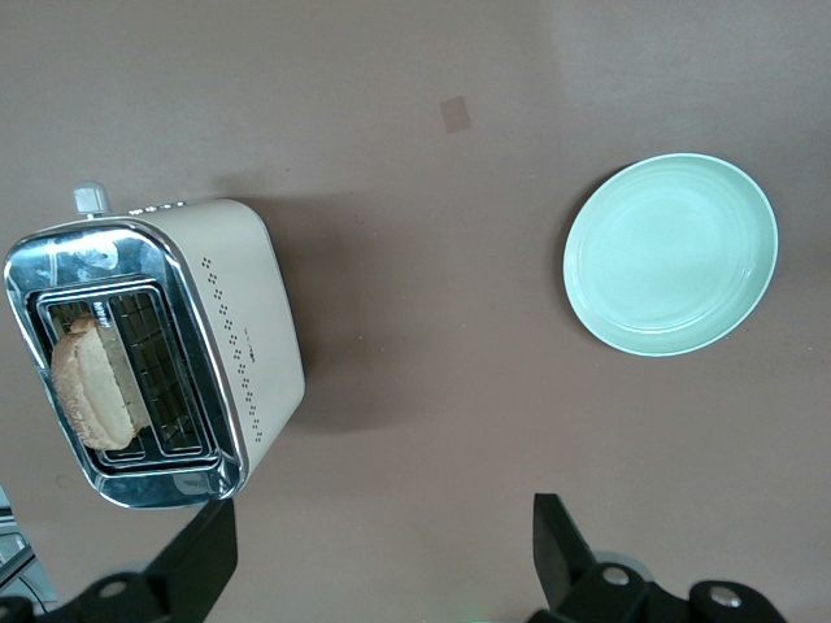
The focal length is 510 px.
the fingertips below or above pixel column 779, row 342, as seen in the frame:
Below.
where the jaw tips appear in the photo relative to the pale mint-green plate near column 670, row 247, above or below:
Below.
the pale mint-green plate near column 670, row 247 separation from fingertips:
44 cm.
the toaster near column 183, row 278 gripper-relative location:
16 cm to the left, 7 cm up and 21 cm forward.
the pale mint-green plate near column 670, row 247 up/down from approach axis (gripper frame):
10 cm up.
